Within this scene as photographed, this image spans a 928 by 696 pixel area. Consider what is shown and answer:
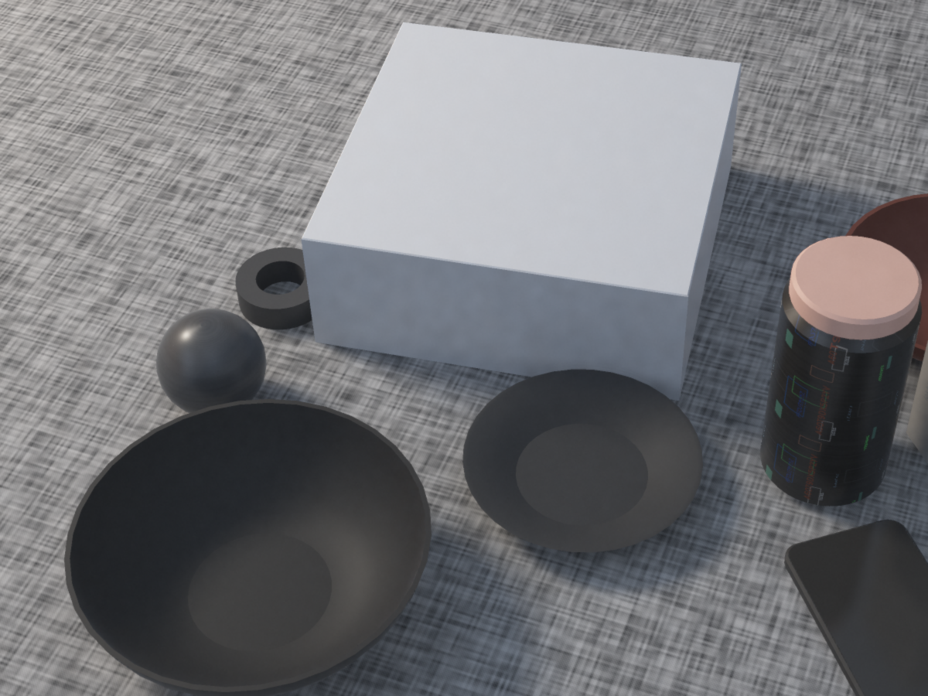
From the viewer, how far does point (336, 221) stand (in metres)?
1.03

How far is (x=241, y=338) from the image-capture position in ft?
3.31

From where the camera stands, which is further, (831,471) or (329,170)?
(329,170)

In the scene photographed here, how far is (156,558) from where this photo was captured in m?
0.95

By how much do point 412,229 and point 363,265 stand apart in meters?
0.04

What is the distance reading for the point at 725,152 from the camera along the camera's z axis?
3.613 ft

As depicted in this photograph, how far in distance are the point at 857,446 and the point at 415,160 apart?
0.33 m

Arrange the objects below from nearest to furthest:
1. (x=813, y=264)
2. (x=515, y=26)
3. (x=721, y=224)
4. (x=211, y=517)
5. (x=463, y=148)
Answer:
(x=813, y=264) < (x=211, y=517) < (x=463, y=148) < (x=721, y=224) < (x=515, y=26)

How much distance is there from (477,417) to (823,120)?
393mm

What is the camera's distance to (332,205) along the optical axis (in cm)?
104.1

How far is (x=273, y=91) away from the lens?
4.173 feet

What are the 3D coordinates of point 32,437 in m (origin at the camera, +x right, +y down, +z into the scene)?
(-0.265, 0.055, 1.037)

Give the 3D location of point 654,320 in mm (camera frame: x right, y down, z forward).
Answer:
(113, -16, 996)

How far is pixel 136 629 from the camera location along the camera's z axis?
0.92 meters

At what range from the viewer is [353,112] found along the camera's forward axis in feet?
4.11

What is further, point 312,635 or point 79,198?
point 79,198

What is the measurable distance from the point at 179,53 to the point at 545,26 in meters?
0.29
